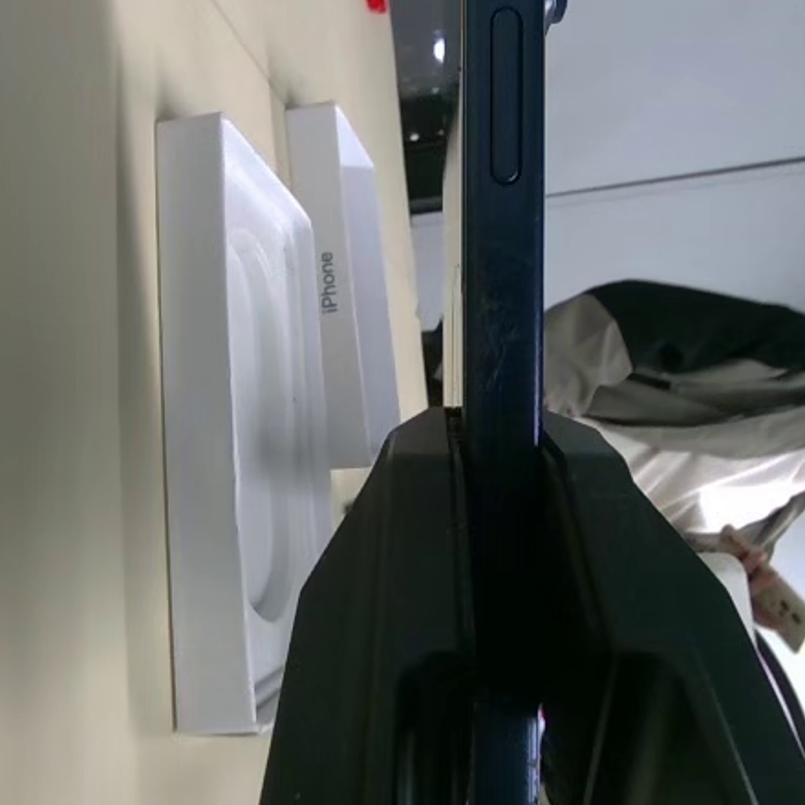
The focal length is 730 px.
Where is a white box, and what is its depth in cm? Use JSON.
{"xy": [264, 311], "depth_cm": 28.7}
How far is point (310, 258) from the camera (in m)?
0.35
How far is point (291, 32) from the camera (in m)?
0.38
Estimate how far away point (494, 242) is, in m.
0.08
